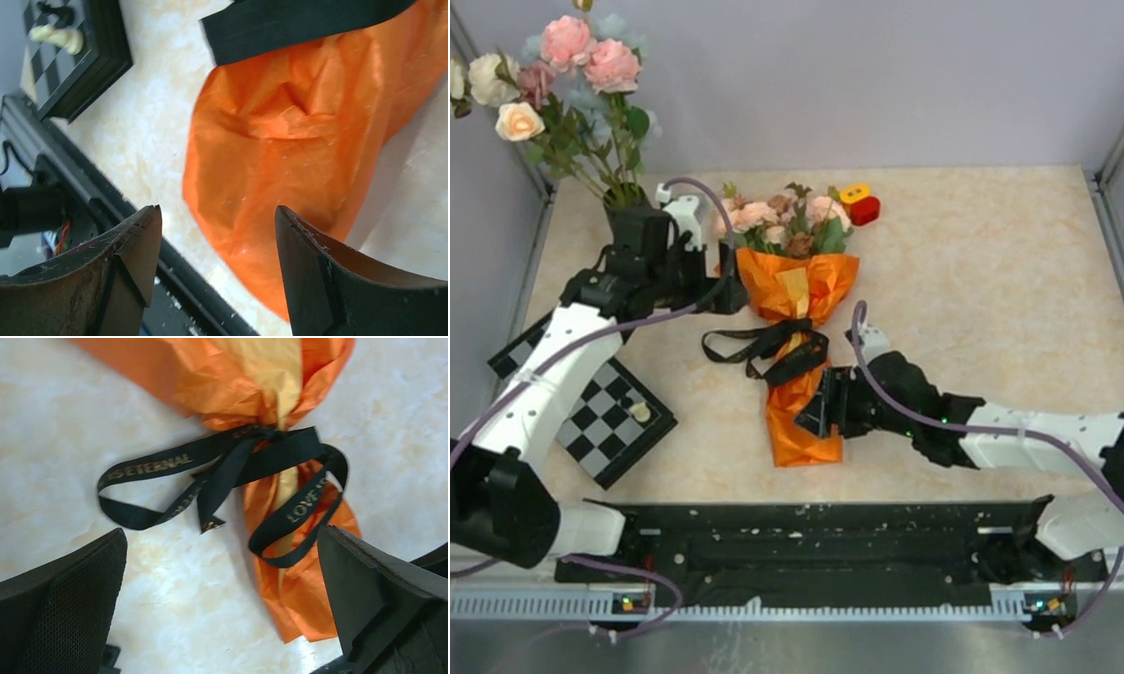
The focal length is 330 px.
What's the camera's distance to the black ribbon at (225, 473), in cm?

29.6 cm

